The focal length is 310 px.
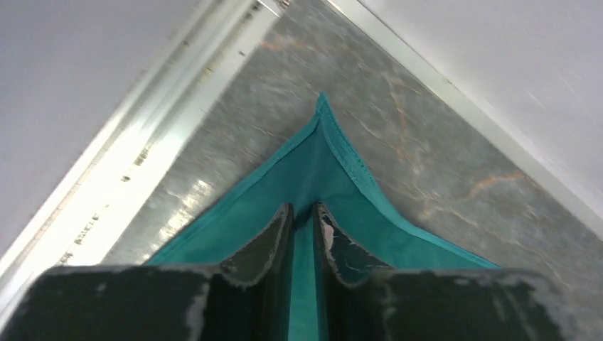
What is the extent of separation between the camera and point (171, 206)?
0.28 meters

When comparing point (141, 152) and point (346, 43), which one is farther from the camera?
point (346, 43)

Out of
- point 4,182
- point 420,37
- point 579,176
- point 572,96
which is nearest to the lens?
point 4,182

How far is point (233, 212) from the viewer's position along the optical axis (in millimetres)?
284

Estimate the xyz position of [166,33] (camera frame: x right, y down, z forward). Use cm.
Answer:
(-13.0, -12.9, 28.5)

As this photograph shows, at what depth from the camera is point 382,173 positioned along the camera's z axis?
1.050 ft

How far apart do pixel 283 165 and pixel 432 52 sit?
19.1 cm

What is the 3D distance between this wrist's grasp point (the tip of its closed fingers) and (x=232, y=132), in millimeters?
164

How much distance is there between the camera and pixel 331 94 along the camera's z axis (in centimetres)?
30.5

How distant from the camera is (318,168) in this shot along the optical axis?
28.9 centimetres

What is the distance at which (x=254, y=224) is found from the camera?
0.921 feet

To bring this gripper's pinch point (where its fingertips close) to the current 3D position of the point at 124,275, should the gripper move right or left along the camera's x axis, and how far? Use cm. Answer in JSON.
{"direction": "left", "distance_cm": 1.8}

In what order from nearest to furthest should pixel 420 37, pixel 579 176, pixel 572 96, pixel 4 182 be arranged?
1. pixel 4 182
2. pixel 572 96
3. pixel 420 37
4. pixel 579 176

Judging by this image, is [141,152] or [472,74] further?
[472,74]

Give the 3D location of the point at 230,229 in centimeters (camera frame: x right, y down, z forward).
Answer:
(-7.0, 5.3, 28.1)

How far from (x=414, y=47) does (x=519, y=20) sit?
4.01 inches

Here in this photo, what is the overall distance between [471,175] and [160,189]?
0.32m

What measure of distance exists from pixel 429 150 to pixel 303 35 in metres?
0.18

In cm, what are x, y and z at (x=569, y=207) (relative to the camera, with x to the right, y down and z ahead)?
(31.9, 4.4, 36.9)

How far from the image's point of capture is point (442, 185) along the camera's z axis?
33.4cm

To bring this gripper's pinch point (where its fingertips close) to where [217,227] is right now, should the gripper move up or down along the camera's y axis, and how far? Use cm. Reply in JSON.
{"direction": "down", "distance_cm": 3.3}

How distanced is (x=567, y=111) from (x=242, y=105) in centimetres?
29.6

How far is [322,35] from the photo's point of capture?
0.988 feet

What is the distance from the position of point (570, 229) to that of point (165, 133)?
0.47m

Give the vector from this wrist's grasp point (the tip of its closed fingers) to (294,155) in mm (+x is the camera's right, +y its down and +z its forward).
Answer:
(-10, -34, 141)

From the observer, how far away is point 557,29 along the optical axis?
21.7cm

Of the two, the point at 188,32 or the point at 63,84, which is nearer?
the point at 63,84
